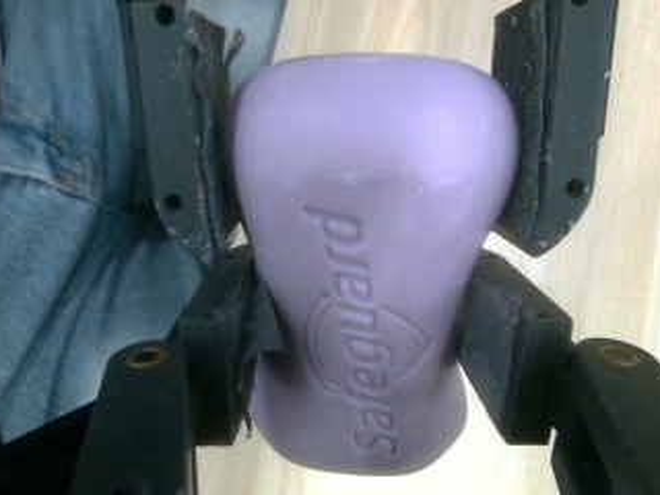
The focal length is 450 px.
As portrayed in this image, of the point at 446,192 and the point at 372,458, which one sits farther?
the point at 372,458

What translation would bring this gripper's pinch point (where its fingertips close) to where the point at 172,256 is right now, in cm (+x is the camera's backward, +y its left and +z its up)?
(-15.9, 10.2, 0.1)

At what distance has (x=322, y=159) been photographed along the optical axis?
0.069m

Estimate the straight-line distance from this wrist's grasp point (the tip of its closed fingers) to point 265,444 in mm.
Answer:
130

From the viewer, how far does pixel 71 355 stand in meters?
0.242

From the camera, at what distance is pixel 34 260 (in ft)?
0.757

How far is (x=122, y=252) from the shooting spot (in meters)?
0.262

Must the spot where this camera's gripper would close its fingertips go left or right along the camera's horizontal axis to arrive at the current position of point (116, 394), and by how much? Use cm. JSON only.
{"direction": "left", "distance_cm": 3.3}

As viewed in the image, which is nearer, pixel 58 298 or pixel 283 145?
pixel 283 145

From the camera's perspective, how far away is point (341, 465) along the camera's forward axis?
0.093 m

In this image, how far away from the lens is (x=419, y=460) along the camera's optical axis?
0.093 metres

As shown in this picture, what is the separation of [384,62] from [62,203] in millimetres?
221

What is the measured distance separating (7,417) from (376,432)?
0.243 meters

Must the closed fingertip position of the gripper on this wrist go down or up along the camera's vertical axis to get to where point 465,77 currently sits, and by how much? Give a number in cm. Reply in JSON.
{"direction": "up", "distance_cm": 3.3}

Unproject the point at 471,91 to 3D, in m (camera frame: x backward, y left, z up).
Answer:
(-0.070, -0.022, 0.024)

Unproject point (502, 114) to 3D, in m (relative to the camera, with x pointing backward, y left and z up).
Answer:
(-0.072, -0.027, 0.021)

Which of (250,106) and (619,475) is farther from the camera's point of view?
(250,106)

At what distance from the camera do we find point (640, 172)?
207 millimetres

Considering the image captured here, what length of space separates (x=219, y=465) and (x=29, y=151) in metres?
0.184

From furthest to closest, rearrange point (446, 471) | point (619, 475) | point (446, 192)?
1. point (446, 471)
2. point (446, 192)
3. point (619, 475)

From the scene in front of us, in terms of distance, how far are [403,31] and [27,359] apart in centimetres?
25.8

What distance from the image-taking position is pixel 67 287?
24.6 cm

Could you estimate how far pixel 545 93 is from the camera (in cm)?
6.3

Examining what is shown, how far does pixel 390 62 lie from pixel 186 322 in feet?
0.170

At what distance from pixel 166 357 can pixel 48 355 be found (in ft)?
0.729

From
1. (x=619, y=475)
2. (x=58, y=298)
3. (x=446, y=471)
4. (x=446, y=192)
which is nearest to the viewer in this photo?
(x=619, y=475)

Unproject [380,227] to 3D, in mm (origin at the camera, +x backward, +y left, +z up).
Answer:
(-72, -8, 3)
